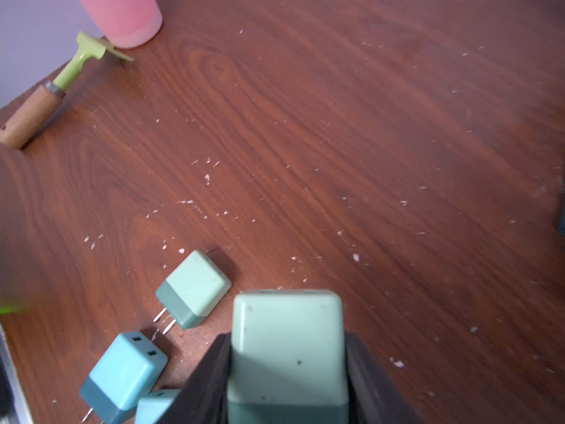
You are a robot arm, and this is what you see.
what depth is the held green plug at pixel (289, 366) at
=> 7.4cm
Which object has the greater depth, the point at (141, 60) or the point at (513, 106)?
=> The point at (141, 60)
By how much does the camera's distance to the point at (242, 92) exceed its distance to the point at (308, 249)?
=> 7.7cm
